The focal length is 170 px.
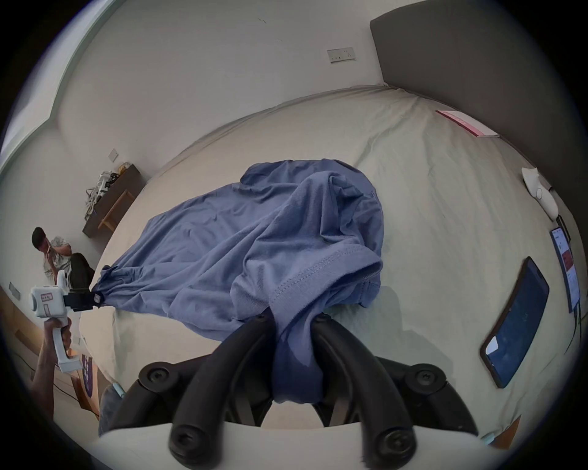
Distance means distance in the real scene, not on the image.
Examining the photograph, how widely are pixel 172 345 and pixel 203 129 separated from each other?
1.388 m

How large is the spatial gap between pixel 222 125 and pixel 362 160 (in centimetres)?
120.4

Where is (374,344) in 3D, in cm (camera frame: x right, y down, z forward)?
(7.3, 9.9, 12.6)

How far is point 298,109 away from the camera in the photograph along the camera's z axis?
0.685 meters

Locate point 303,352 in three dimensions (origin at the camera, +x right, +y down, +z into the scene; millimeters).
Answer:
(5, 62, 78)

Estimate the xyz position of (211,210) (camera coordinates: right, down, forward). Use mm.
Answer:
(-168, -52, 327)

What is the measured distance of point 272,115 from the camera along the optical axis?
2.503ft

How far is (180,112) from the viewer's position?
89.3cm

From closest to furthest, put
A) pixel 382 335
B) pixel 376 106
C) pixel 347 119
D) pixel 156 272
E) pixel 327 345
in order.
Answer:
pixel 327 345
pixel 382 335
pixel 156 272
pixel 347 119
pixel 376 106

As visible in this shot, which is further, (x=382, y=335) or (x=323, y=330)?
(x=382, y=335)

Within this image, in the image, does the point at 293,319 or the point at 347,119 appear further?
the point at 347,119

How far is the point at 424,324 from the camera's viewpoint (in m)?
0.118

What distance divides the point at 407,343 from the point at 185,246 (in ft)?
1.175

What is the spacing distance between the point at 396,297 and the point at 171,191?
30.42 inches

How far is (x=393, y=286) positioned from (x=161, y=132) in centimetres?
169.5

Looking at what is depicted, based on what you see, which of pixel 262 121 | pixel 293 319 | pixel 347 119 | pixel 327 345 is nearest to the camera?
pixel 327 345

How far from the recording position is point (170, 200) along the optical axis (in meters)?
0.503

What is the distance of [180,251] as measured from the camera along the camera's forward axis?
27.8cm

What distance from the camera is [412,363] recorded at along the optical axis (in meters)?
0.103

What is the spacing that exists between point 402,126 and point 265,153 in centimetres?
37.4

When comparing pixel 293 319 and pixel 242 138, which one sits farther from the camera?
pixel 242 138

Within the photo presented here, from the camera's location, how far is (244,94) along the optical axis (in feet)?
2.900

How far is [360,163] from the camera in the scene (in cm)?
28.0
